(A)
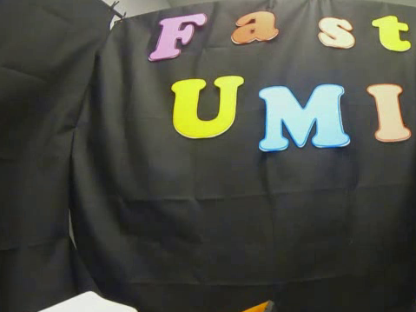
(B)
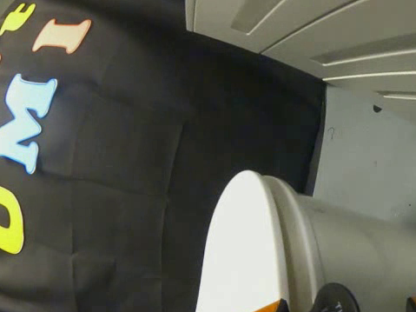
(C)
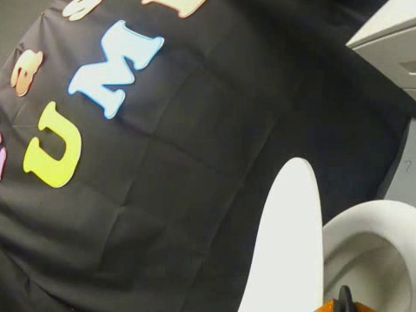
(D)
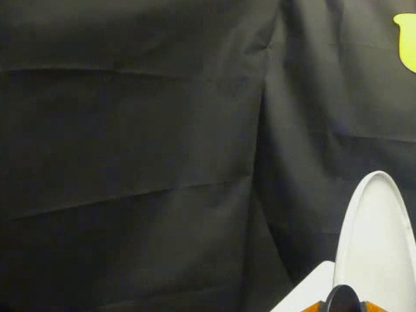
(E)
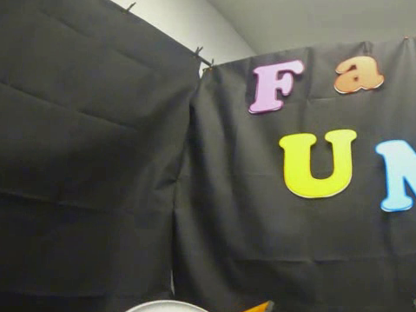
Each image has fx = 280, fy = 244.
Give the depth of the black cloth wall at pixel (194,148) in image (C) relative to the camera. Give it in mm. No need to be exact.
Looks like 1032 millimetres.
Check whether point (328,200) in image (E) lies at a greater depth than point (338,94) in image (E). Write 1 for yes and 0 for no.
0
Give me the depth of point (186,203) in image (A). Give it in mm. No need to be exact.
The camera is 1129 millimetres from point (186,203) in image (A).
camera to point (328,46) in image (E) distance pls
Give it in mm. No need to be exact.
It's about 1310 millimetres away.
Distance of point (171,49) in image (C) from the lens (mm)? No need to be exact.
Depth: 1030 millimetres.
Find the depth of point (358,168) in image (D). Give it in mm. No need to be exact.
876 millimetres from the camera.
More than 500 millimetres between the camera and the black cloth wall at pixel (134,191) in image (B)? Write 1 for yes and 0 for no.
1
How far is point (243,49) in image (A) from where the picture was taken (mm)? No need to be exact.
Maybe 1234 millimetres.
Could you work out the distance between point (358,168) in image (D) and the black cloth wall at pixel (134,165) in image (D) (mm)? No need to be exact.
~749 millimetres
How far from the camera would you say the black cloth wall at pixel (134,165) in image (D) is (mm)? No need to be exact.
I'd say 868 millimetres.
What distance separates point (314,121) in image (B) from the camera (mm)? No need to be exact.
1170 millimetres or so.
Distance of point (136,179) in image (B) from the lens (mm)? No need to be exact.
Roughly 1001 millimetres.
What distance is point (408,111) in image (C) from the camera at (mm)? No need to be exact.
About 1015 millimetres from the camera.
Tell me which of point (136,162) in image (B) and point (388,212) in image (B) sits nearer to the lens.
It looks like point (388,212) in image (B) is nearer.
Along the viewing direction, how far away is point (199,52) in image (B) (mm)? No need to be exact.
The depth is 1067 millimetres.
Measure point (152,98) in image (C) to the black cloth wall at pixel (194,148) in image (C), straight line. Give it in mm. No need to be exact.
Best guess: 267 millimetres.
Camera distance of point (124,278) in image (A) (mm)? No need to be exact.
Depth: 1147 millimetres.
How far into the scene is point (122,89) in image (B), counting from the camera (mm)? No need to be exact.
1007 millimetres, roughly.
